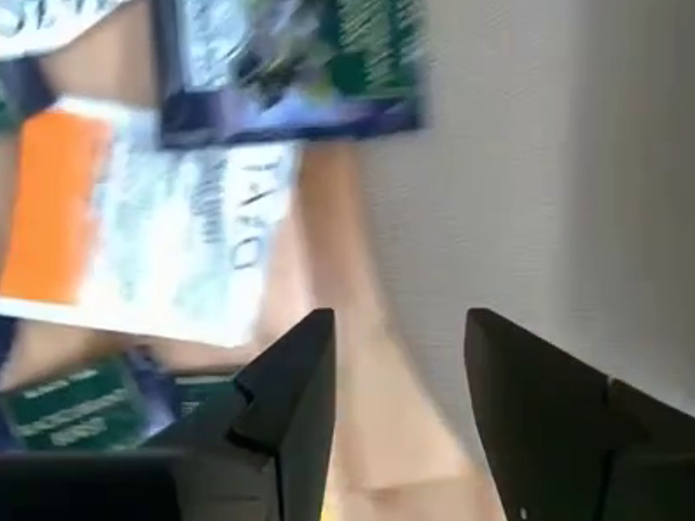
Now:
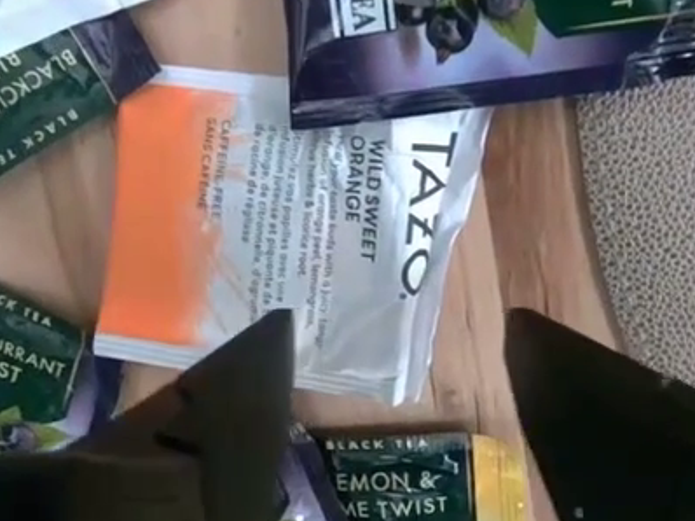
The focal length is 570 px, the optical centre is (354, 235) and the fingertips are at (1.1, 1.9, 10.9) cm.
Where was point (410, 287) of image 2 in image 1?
[240, 262]
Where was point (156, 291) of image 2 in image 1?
[48, 264]
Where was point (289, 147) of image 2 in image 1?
[154, 162]
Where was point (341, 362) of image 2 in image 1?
[191, 317]
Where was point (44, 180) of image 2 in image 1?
out of view
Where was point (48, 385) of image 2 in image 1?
out of view
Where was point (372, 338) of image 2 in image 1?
[214, 299]
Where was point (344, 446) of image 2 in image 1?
[191, 380]
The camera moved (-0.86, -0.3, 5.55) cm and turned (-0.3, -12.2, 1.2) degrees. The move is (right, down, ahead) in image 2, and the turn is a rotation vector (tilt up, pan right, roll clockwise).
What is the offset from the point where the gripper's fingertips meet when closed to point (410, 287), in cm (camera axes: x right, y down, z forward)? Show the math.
In image 1: (240, 262)
Lens distortion: small
Without the rotation = (240, 262) rotated by (0.3, 12.2, -1.2) degrees = (363, 260)
Parallax in x = 363 - 410 = -47 px
Pixels from centre = 363 - 354 = 9 px
Depth = (focal length × move right - pixels from centre × move ahead) / parallax = (570 × (-0.86) - 9 × 5.55) / (-47) = (-490.2 - 49.95) / (-47) = -540.15 / (-47) = 11.5 cm
Right of the camera = (x - centre x) × depth / focal length = (410 - 354) × 11.5 / 570 = 1.1 cm
Down from the camera = (y - centre y) × depth / focal length = (287 - 235) × 11.5 / 570 = 1.0 cm
From the fingertips = (right, down, depth) - fingertips = (1.1, 1.0, 11.5) - (1.1, 1.9, 10.9) = (0.0, -0.9, 0.6) cm
If I closed now, would that point be between the fingertips? maybe
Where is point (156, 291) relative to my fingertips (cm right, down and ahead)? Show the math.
In image 1: (48, 264)
Lens distortion: small
Without the rotation = (48, 264) rotated by (0.3, 12.2, -1.2) degrees = (191, 263)
Parallax in x = 191 - 156 = 35 px
Pixels from centre = 191 - 354 = -163 px
Depth = (focal length × move right - pixels from centre × move ahead) / parallax = (570 × (-0.86) - (-163) × 5.55) / 35 = (-490.2 - (-904.65)) / 35 = 414.45 / 35 = 11.8 cm
Right of the camera = (x - centre x) × depth / focal length = (156 - 354) × 11.8 / 570 = -4.1 cm
Down from the camera = (y - centre y) × depth / focal length = (291 - 235) × 11.8 / 570 = 1.2 cm
From the fingertips = (right, down, depth) - fingertips = (-4.1, 1.2, 11.8) - (1.1, 1.9, 10.9) = (-5.2, -0.7, 0.9) cm
If I closed now, would that point be between the fingertips? no
